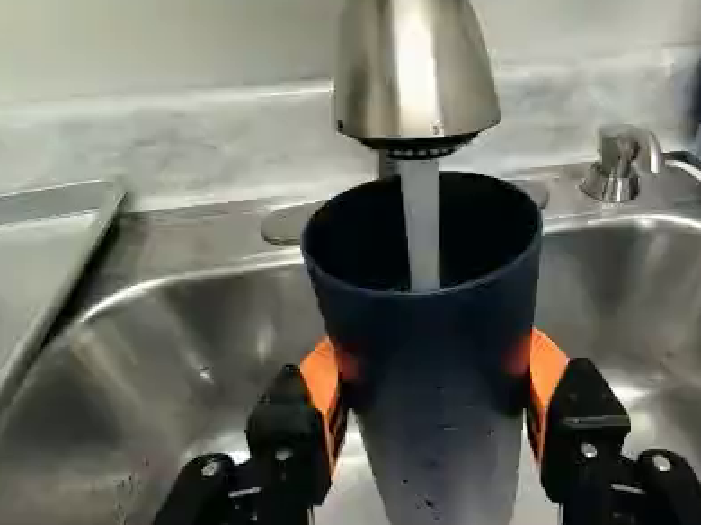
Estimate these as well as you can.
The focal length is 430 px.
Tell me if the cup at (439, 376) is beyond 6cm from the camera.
yes
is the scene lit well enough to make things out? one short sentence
Yes, it's lit well enough to make out the main objects clearly.
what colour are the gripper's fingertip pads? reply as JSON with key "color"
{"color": "orange"}
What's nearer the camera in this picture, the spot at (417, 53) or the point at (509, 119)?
the spot at (417, 53)
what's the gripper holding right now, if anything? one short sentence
It's holding a dark cup between its two fingers.
